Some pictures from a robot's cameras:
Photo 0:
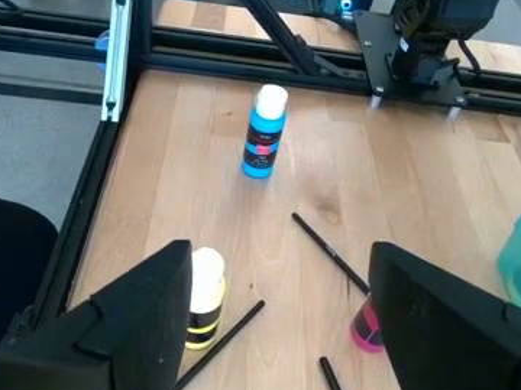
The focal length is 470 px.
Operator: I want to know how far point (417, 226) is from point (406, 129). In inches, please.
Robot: around 6.0 in
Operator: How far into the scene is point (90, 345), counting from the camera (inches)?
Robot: around 2.4 in
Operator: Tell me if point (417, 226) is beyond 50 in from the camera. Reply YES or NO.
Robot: NO
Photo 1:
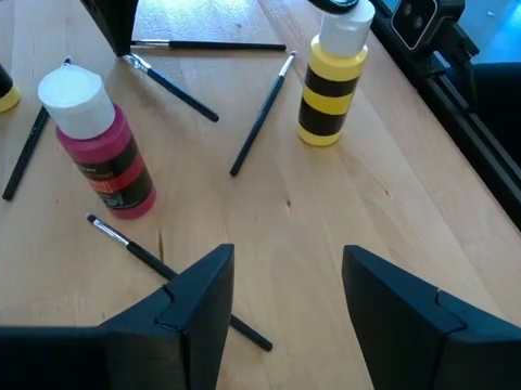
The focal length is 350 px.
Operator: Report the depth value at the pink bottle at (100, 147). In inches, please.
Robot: around 6.6 in
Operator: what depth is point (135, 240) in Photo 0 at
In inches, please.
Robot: around 16.7 in
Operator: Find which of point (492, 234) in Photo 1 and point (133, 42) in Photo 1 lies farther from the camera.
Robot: point (133, 42) in Photo 1
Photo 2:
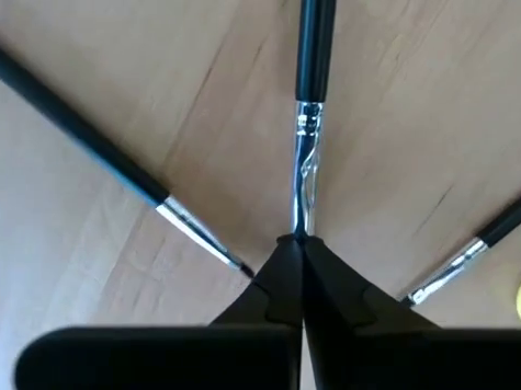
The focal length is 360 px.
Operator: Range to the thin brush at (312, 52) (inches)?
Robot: around 3.6 in
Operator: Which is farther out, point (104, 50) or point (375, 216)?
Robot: point (375, 216)
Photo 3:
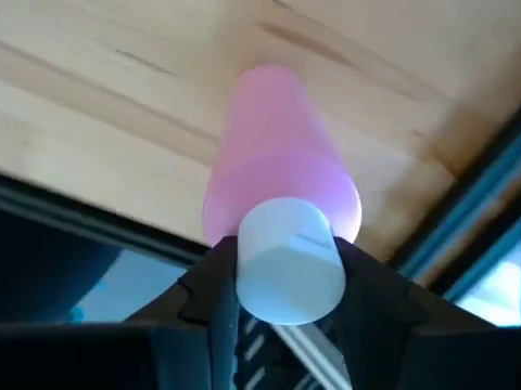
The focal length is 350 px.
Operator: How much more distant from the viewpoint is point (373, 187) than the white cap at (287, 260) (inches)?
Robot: around 7.6 in
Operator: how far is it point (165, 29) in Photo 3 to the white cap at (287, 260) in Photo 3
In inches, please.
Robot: around 7.2 in
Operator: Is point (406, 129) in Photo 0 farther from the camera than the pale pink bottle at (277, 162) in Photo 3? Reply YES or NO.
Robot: YES
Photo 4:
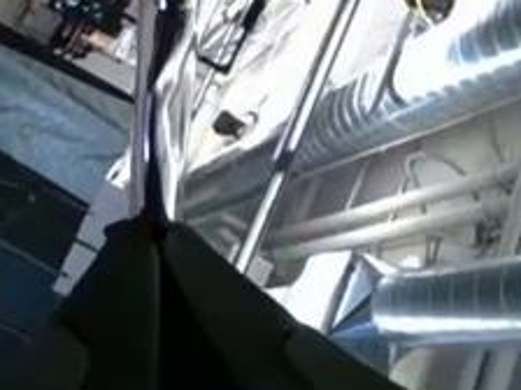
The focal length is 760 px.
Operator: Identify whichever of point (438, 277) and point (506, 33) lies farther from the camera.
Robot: point (506, 33)
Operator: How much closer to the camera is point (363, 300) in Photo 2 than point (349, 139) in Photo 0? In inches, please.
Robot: 19.4 in
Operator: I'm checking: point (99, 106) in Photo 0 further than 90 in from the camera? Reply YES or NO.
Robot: NO
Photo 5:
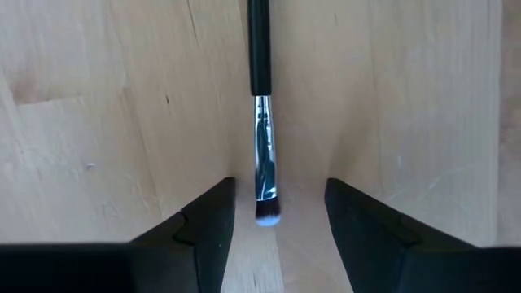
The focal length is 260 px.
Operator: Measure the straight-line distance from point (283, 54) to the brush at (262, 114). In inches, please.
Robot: around 0.8 in
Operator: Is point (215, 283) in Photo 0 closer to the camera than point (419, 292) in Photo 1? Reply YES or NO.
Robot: NO
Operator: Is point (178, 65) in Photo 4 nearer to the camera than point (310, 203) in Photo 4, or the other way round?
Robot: point (178, 65) in Photo 4
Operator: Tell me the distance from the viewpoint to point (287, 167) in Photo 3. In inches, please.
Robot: around 4.1 in
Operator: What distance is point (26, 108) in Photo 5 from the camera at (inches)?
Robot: around 3.7 in
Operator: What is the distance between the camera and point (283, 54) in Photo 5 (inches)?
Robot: around 3.5 in
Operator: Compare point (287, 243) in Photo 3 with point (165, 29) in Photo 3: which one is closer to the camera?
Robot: point (287, 243) in Photo 3
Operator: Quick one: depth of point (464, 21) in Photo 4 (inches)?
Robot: around 152.0 in
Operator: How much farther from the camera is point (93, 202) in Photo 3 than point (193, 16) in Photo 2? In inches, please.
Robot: 7.1 in
